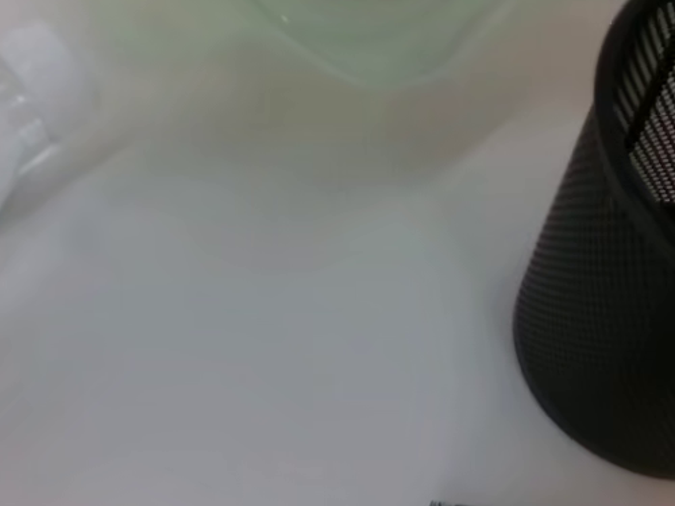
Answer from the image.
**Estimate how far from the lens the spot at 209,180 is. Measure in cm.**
Roughly 25.6 cm from the viewpoint.

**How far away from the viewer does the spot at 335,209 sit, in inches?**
9.8 in, roughly.

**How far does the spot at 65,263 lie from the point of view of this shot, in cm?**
Approximately 24.4 cm.

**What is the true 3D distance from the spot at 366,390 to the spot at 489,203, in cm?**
~7.0 cm

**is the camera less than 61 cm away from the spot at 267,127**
Yes.

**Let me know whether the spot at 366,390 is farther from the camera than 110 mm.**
Yes.

